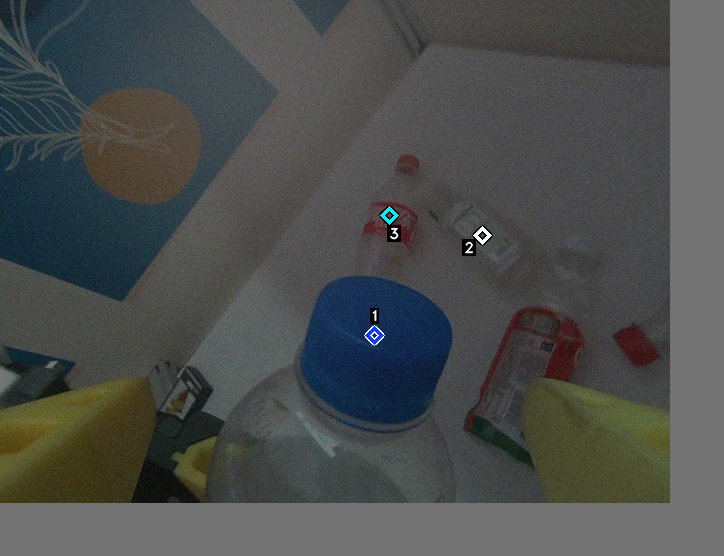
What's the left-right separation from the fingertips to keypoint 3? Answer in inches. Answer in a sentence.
Lining my fingers up with keypoint 3 takes a sideways move of 2.5 inches to the right.

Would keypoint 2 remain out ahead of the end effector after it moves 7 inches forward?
yes

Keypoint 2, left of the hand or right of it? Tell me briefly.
Measured against the claw, keypoint 2 lies right.

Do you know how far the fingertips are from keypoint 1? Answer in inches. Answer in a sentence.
The gap from the gripper tips to keypoint 1 is around 0.9 inches.

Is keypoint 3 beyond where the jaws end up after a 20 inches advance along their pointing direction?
no

